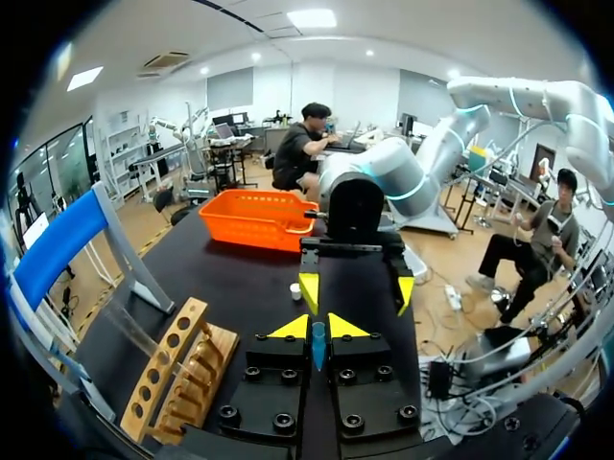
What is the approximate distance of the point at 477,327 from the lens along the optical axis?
40.46 inches

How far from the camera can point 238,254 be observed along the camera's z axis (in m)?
0.463

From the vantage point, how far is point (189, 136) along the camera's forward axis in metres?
2.110

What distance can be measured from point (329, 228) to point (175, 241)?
1.599 feet

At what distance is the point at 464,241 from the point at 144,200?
190.25 inches

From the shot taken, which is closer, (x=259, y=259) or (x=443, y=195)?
(x=259, y=259)

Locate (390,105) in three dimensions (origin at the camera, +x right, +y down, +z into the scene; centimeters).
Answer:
(181.9, -330.2, 398.3)

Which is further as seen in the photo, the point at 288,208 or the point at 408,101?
the point at 408,101

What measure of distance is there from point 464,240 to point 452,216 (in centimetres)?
57.3

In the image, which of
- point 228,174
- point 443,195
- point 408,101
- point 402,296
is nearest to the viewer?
point 402,296

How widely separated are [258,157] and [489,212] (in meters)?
4.752

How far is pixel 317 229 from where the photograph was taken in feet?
1.827

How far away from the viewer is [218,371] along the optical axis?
0.228 metres

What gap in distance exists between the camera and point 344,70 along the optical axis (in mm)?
3583

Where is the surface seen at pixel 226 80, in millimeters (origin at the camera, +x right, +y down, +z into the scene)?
(-2503, -4455, 3937)

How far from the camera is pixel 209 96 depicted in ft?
13.922

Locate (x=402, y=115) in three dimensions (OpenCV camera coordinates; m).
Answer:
(2.124, -3.098, 4.056)

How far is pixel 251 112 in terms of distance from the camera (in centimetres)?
451.1

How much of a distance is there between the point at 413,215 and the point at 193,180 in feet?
9.094

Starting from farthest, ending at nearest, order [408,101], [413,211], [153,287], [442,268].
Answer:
1. [408,101]
2. [442,268]
3. [413,211]
4. [153,287]

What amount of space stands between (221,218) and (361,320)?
1.221ft

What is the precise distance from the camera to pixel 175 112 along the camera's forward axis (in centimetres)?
349.8

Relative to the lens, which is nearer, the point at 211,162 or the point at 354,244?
the point at 354,244
